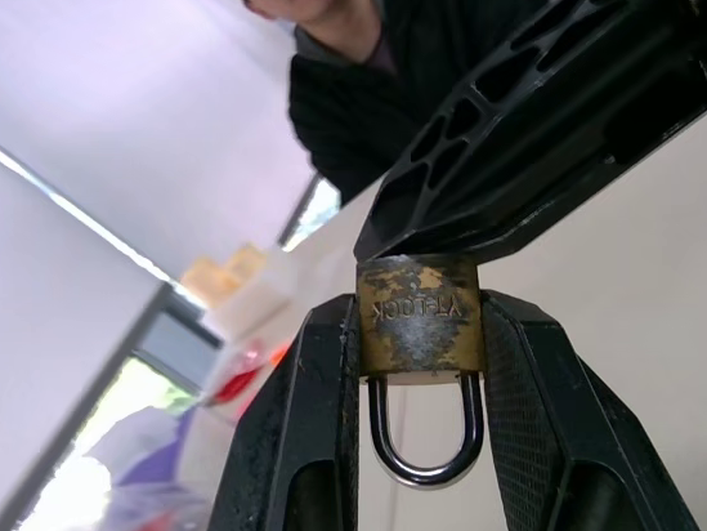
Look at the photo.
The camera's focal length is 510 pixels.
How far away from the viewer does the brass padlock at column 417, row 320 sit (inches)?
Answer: 3.6
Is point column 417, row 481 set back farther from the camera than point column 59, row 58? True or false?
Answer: False
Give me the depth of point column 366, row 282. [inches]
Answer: 3.8
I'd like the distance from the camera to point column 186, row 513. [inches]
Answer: 13.0
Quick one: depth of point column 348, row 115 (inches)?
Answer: 33.7
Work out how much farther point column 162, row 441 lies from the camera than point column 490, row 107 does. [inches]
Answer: 11.3
